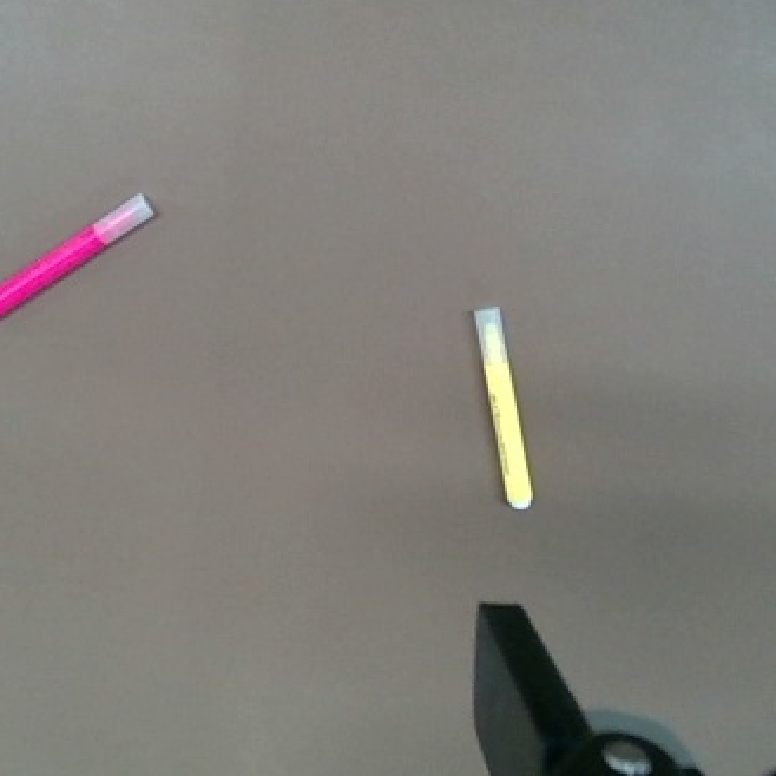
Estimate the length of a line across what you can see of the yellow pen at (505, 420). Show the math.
Actual span ≈ 13.1 cm
Endpoints: (487, 310), (521, 508)
Span in pixels = √((521 − 487)² + (508 − 310)²) = 201 px
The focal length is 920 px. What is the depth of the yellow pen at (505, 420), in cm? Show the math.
Distance = focal length × actual span / span in pixels = 920 × 13.1 / 201 = 60.0 cm
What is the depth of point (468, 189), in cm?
56.6
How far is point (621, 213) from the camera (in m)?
0.567
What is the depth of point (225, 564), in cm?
60.5
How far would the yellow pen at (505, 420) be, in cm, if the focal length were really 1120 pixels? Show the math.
Distance = focal length × actual span / span in pixels = 1120 × 13.1 / 201 = 73.0 cm
